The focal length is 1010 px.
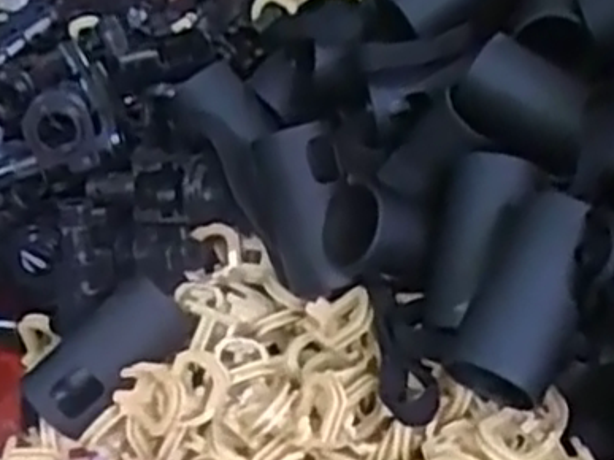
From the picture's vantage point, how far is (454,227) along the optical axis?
33.8 centimetres

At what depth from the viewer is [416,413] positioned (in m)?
0.33

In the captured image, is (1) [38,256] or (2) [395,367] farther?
(1) [38,256]

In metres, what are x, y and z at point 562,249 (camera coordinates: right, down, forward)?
(0.075, 0.006, 0.299)

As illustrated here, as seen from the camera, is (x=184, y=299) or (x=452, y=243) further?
(x=184, y=299)

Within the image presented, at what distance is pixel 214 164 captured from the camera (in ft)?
1.26

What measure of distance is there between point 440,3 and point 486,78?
5.7cm

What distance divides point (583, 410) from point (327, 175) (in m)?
0.12

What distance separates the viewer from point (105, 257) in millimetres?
387

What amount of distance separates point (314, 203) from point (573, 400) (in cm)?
11.2

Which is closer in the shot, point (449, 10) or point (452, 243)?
point (452, 243)

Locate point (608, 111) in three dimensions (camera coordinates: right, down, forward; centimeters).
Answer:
(9.1, -3.6, 30.7)

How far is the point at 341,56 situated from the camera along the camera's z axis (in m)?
0.40

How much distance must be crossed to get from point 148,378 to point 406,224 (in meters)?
0.11

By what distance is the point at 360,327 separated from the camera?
13.96 inches

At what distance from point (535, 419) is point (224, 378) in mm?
107

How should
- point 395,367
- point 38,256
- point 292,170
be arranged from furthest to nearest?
point 38,256, point 292,170, point 395,367

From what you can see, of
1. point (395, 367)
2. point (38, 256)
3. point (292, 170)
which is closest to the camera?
point (395, 367)

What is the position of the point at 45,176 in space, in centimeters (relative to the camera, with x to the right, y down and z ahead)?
(-10.6, -2.1, 40.7)

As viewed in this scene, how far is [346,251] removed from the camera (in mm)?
352

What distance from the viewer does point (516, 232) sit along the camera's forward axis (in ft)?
1.03

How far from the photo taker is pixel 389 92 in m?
0.39

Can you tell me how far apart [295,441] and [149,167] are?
0.12 m
